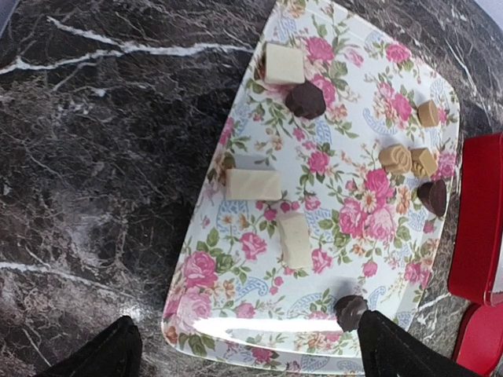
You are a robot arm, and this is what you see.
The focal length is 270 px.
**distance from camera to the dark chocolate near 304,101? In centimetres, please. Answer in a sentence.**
The range from the camera to the dark chocolate near 304,101 is 17 centimetres.

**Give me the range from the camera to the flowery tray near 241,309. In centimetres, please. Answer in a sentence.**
From the lens, the flowery tray near 241,309 is about 18 centimetres away.

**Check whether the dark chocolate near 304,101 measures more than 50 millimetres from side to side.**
No

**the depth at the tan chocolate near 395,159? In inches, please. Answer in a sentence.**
From where the picture was taken, the tan chocolate near 395,159 is about 7 inches away.

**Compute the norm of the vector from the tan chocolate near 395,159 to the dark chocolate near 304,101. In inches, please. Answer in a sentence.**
As the crow flies, the tan chocolate near 395,159 to the dark chocolate near 304,101 is 3 inches.

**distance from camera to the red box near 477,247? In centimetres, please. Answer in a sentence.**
The red box near 477,247 sits 20 centimetres from the camera.

